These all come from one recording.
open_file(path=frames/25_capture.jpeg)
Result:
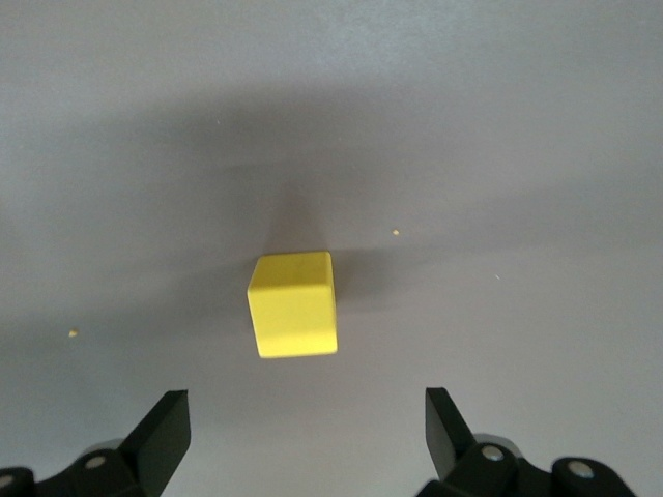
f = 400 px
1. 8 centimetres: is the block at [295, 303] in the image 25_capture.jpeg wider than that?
no
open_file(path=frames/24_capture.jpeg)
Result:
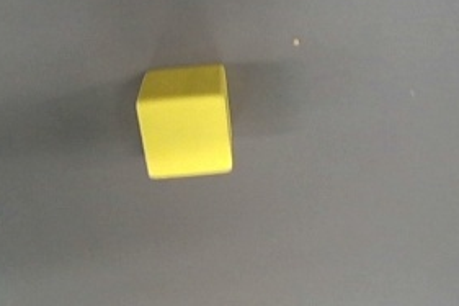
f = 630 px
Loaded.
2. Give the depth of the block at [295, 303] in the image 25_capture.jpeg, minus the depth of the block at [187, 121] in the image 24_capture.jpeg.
-11.8 centimetres
